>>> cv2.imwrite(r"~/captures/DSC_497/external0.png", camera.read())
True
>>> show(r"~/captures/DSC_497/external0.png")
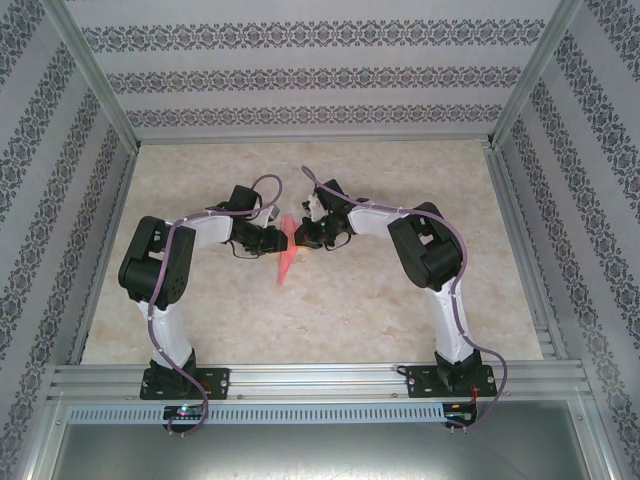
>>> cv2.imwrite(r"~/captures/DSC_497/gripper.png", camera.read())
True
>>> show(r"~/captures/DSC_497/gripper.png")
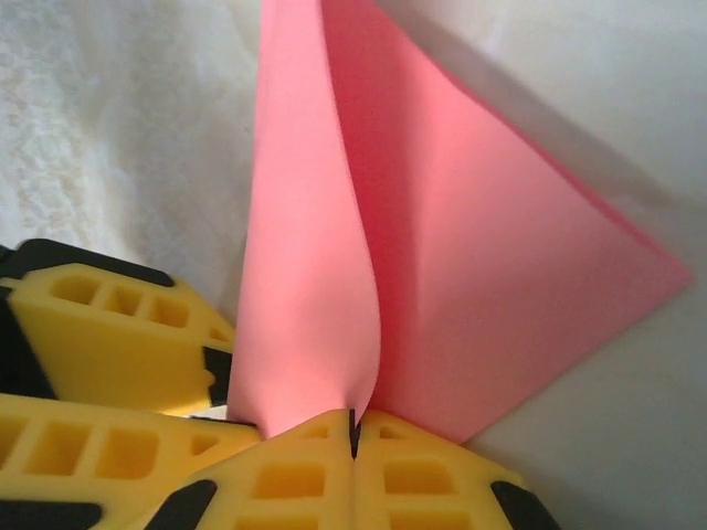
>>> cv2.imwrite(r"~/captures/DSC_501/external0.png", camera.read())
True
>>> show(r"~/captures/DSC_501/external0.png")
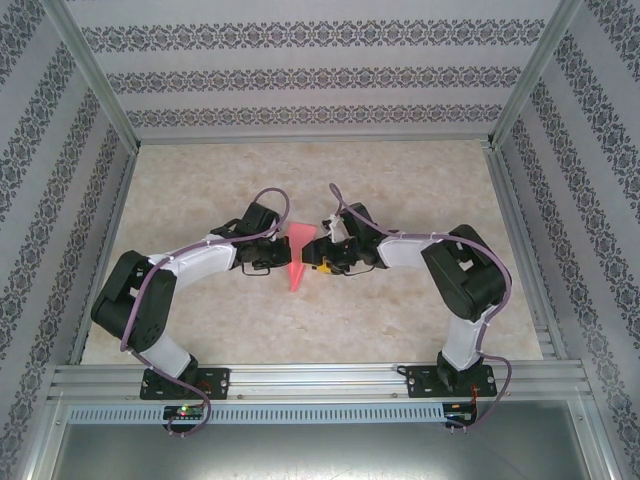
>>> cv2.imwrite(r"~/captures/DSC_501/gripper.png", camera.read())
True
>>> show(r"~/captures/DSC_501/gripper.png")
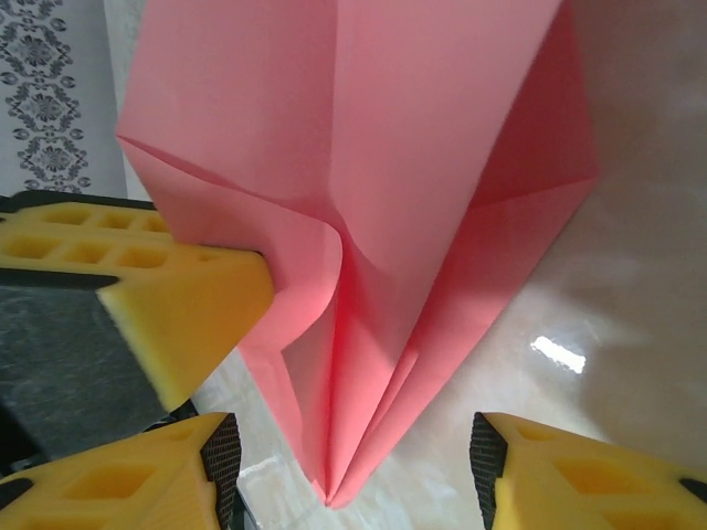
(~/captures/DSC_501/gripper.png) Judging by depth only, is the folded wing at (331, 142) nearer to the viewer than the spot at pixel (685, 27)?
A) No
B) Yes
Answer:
A) No
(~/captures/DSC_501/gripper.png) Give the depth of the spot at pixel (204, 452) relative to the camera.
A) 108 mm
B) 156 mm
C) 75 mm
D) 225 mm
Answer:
C) 75 mm
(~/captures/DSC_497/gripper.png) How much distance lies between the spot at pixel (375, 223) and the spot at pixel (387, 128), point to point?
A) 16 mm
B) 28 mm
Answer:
A) 16 mm
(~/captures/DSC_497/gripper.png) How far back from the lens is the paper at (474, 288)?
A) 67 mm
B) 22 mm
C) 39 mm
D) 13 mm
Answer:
A) 67 mm
